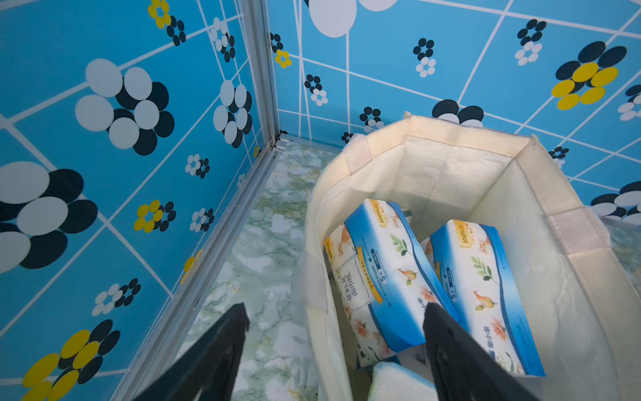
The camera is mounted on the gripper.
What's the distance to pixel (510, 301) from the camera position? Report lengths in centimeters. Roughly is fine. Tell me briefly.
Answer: From where the picture was taken, pixel (510, 301) is about 22 centimeters away.
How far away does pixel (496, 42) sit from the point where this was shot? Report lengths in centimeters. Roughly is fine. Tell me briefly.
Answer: The depth of pixel (496, 42) is 41 centimeters.
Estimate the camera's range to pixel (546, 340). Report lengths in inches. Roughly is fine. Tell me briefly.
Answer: The distance between the lens and pixel (546, 340) is 9 inches.
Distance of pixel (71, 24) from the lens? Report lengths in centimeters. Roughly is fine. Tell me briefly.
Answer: Relative to the camera, pixel (71, 24) sits at a depth of 21 centimeters.
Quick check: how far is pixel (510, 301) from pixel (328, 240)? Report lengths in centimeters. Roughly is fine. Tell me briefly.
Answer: distance from pixel (510, 301) to pixel (328, 240) is roughly 20 centimeters
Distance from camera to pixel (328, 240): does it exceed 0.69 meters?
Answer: No.
